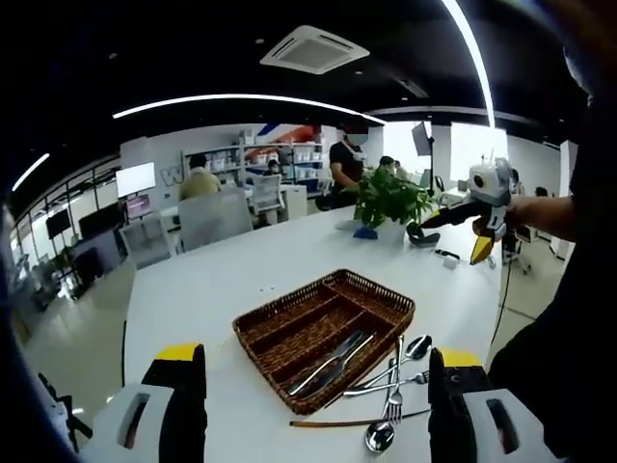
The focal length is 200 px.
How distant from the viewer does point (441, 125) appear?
362.5cm

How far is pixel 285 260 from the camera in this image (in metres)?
0.759

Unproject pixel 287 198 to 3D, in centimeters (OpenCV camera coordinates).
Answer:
(-49.8, -80.7, 304.0)

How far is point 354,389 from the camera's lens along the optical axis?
0.294m

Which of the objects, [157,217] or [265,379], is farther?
[157,217]

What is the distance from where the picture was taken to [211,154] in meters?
3.973

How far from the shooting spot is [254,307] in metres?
0.515

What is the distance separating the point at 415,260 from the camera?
2.333 feet

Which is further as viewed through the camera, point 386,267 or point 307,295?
point 386,267

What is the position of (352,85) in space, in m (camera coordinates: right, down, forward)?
(0.657, -3.363, 3.091)

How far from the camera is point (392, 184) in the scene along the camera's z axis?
2.459 ft

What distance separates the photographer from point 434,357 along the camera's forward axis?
89mm

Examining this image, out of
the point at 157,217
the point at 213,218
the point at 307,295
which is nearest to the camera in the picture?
the point at 307,295

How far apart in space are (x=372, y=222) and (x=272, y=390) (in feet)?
2.385

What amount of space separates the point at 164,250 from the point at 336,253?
1576mm

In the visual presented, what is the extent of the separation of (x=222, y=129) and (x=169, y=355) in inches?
215.94

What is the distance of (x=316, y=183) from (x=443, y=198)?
11.396 feet
